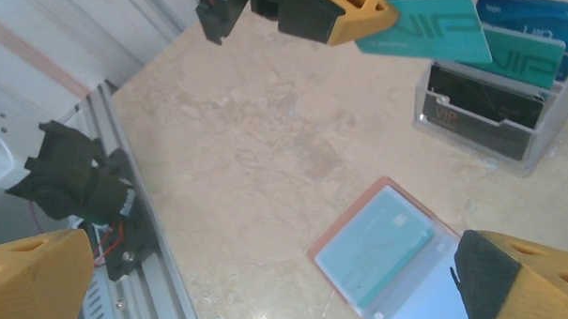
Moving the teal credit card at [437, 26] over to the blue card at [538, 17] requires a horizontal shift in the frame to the right.
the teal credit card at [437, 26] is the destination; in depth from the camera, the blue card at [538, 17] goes closer
